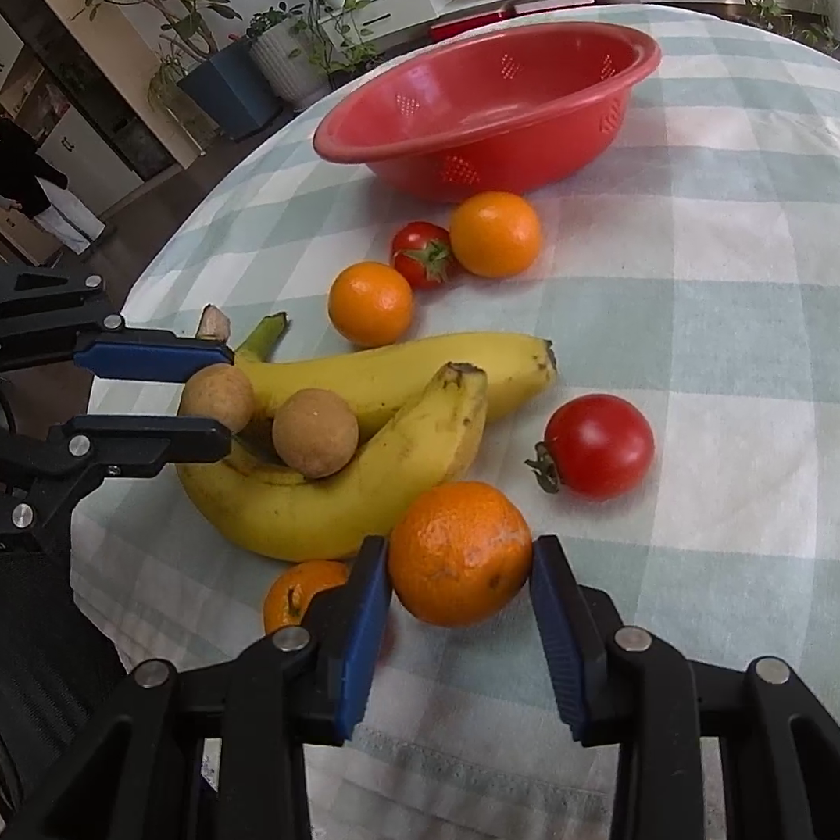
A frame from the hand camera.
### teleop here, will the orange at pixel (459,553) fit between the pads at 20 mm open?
No.

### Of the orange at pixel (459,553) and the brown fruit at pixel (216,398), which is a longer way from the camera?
The brown fruit.

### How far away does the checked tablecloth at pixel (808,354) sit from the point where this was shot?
135 mm.

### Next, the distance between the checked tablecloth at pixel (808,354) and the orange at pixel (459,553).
138 mm.

